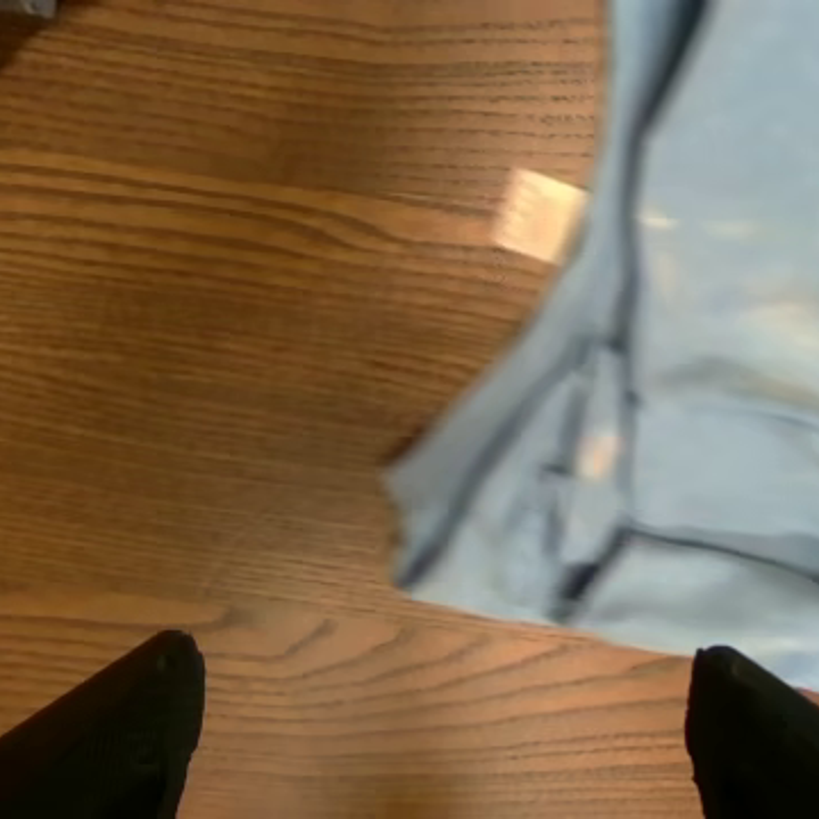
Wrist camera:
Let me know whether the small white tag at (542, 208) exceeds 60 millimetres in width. no
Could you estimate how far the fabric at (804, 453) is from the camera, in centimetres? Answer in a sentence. The camera sees the fabric at (804, 453) at a depth of 27.3 centimetres.
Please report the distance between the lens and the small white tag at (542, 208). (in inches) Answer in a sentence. The distance between the lens and the small white tag at (542, 208) is 9.7 inches.
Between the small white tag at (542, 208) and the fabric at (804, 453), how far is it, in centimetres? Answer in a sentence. The 3D distance between the fabric at (804, 453) and the small white tag at (542, 208) comes to 13.3 centimetres.
